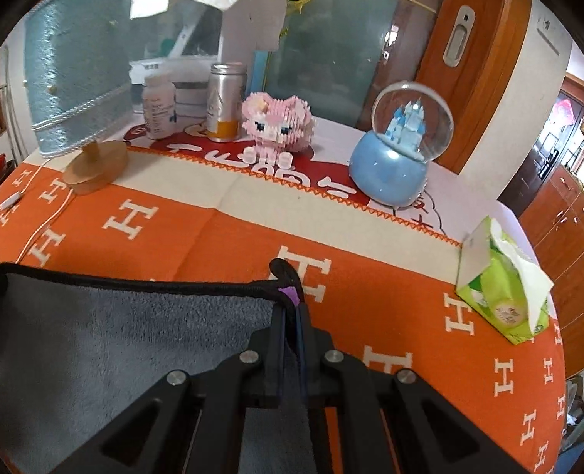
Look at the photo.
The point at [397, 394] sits 56 mm from the camera.
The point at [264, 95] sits 237 mm from the camera.
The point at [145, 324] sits 124 mm from the camera.
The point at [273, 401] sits 61 mm from the camera.
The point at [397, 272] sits 210 mm from the camera.
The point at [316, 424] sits 102 mm from the camera.
